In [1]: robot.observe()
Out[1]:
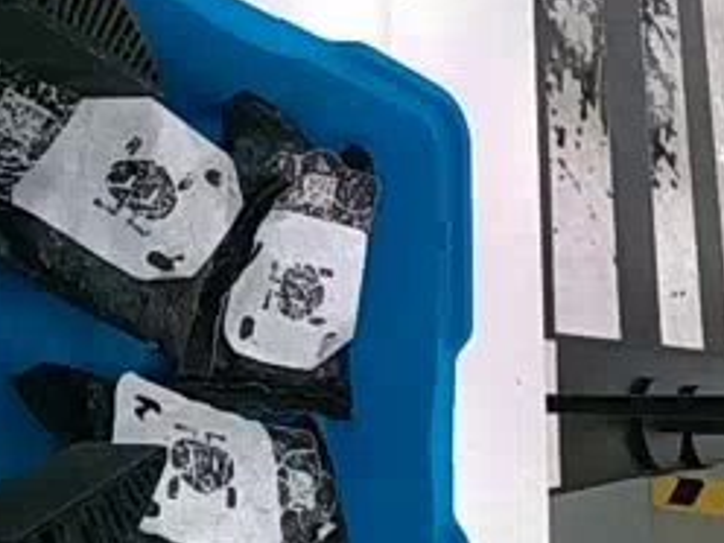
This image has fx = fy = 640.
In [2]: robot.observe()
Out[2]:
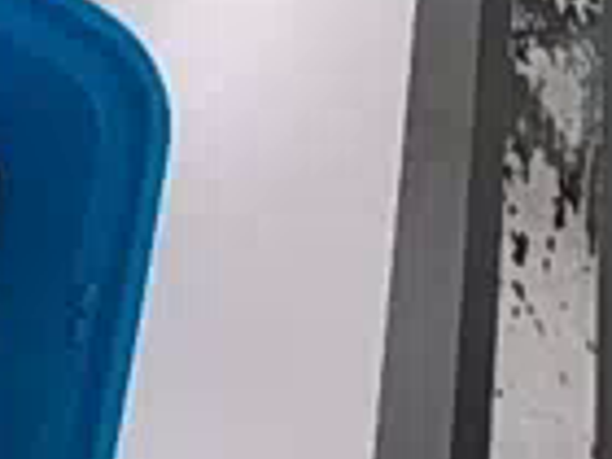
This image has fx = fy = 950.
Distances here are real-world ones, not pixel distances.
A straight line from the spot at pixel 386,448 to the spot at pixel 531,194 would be 738mm long.
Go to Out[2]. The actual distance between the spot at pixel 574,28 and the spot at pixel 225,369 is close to 2175mm.
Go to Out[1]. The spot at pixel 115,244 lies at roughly 230mm from the camera.
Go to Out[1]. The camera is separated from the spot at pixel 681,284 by 2462mm.
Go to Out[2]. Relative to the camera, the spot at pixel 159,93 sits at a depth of 231mm.
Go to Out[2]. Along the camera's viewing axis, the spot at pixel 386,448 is 1547mm out.
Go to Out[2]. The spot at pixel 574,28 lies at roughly 2335mm from the camera.
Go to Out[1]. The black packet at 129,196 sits 229mm from the camera.
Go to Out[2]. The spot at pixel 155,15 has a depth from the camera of 342mm.
